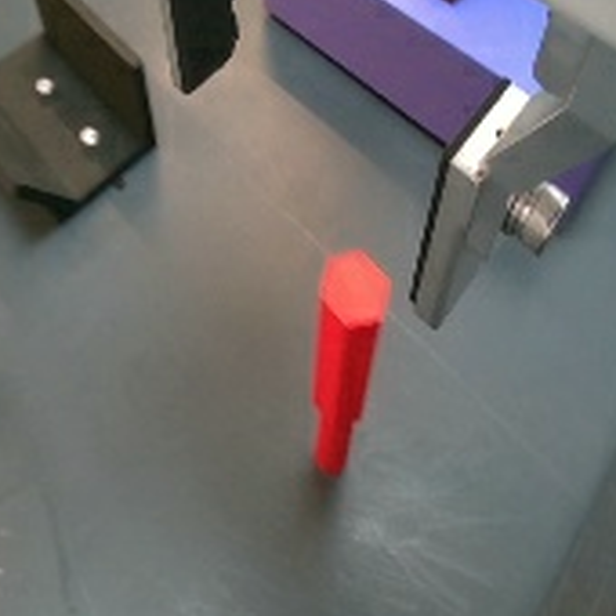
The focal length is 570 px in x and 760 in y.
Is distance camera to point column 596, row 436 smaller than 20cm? nope
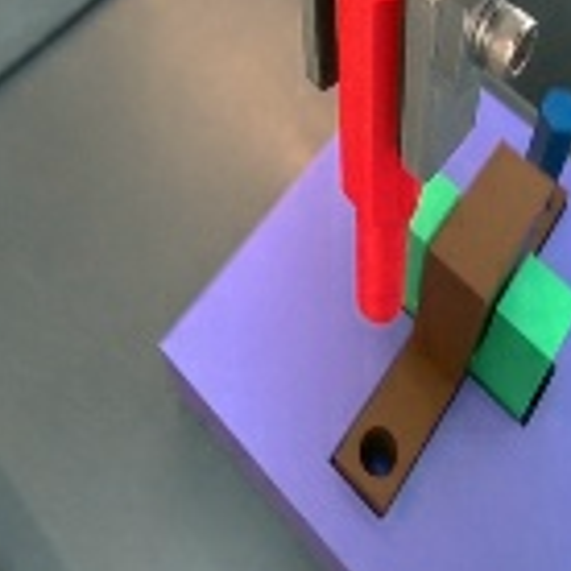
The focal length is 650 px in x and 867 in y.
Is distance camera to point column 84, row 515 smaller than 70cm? yep
